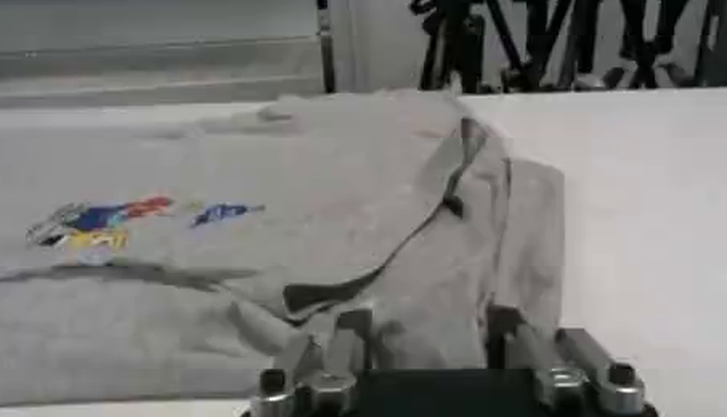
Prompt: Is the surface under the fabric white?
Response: Yes, it is white.

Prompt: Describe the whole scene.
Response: A grey garment with a colourful printed design lies on a white surface, with some folds and creases in it. A gripper with metal and black parts reaches in from the bottom edge. Behind the surface there is a pale panel on the left and some dark, leg-like shapes on the right.

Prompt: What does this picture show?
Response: It shows a gripper at the edge of a white table with a grey, printed garment spread out on it.

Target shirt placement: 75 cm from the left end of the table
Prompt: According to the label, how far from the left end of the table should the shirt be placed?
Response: The label says the shirt should go 75 cm from the left end of the table.

Prompt: Depth reading at pixel (x=267, y=34)? Round it.
Response: 126cm

Prompt: Distance of pixel (x=162, y=339) relative to the T-shirt at (x=219, y=260)? Round it.
Response: 5cm

